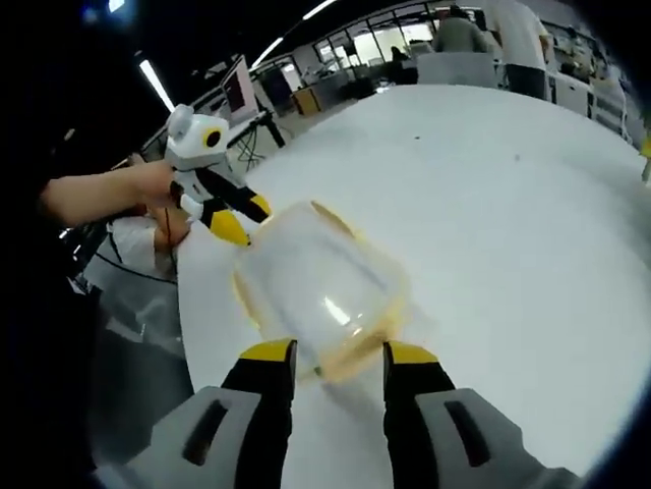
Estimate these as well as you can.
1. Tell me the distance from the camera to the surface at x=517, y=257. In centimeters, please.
16.5 centimeters
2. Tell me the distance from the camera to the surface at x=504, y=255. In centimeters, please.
17.4 centimeters
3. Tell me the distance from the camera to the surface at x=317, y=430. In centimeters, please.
14.2 centimeters
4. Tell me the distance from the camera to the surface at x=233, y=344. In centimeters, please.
24.0 centimeters
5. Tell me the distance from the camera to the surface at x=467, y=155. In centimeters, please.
29.6 centimeters
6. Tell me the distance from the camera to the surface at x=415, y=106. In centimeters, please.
54.0 centimeters
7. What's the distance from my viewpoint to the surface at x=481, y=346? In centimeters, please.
13.6 centimeters
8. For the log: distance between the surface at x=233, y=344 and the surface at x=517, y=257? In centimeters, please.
35.1 centimeters
